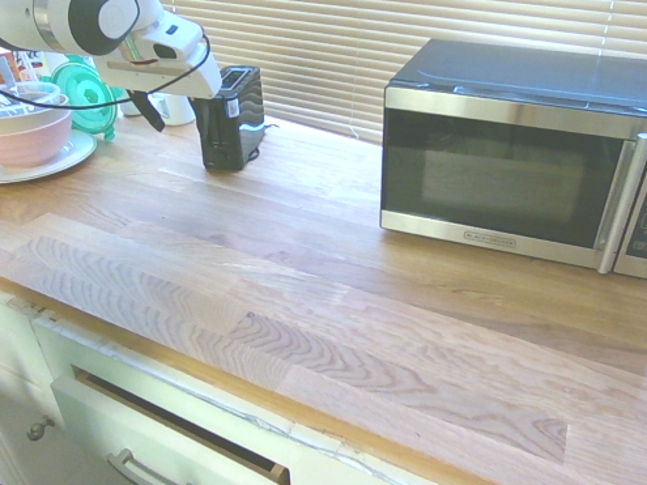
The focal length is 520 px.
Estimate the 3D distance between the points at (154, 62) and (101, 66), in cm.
10.9
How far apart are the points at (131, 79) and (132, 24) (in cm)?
16.8
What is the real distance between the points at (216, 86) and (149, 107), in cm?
15.2
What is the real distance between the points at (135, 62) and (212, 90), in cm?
11.4
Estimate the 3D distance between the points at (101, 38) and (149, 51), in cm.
10.8
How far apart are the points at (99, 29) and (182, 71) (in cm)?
16.1
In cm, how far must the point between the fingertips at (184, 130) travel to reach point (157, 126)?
4.5
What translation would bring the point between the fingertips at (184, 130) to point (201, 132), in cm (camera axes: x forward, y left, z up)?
-2.7, -3.7, -0.8
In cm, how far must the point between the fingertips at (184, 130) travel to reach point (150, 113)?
6.0
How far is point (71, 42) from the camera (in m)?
0.61
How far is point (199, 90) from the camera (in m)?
0.78
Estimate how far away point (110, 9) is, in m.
0.61
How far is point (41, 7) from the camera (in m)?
0.59
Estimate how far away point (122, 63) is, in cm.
78.4
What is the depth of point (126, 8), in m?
0.64
